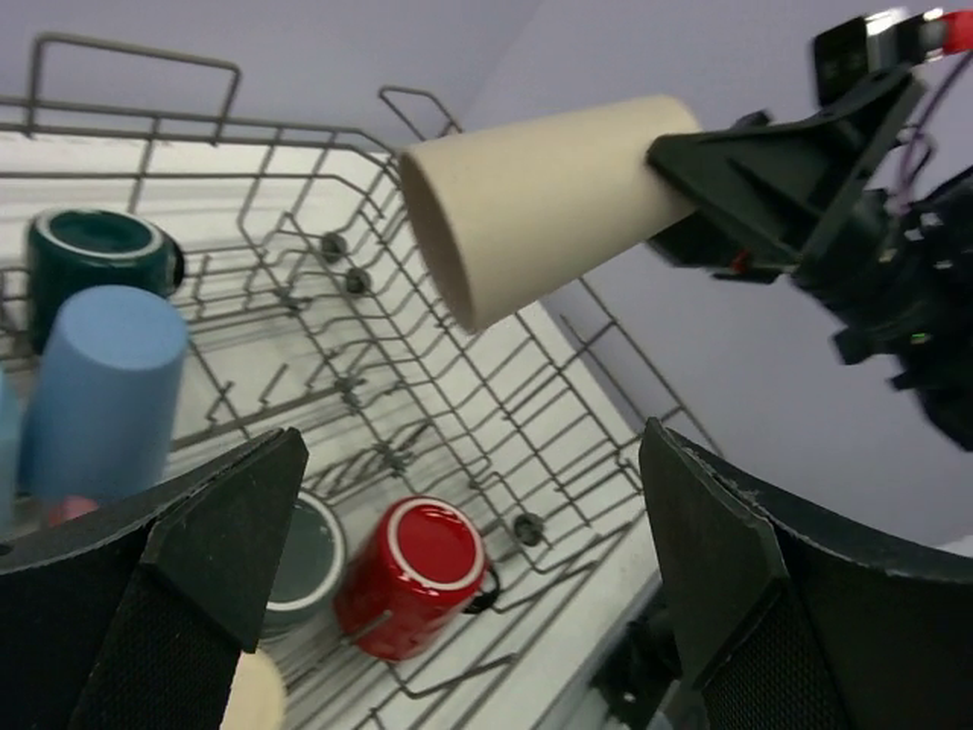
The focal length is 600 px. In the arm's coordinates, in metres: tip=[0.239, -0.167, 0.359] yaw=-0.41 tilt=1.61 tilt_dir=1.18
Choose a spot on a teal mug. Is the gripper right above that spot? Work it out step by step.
Teal mug: pixel (91, 262)
Where the gripper would land: below the picture
Gap right in the picture: about -0.149 m
Gap up in the picture: about 0.219 m
Picture right, in the arm's axes = (cos(yaw), sin(yaw)) = (cos(-0.41), sin(-0.41)) = (0.917, -0.399)
Picture up, in the arm's axes = (-sin(yaw), cos(yaw)) = (0.399, 0.917)
Move = gap right * picture right + gap up * picture up = -0.149 * (0.917, -0.399) + 0.219 * (0.399, 0.917) = (-0.049, 0.260) m
New position = tip + move = (0.239, -0.167) + (-0.049, 0.260) = (0.190, 0.093) m
Distance to move = sqrt((-0.049)^2 + 0.260^2) = 0.265 m
Lined up (within 0.02 m)? 0.265 >= 0.02, so no
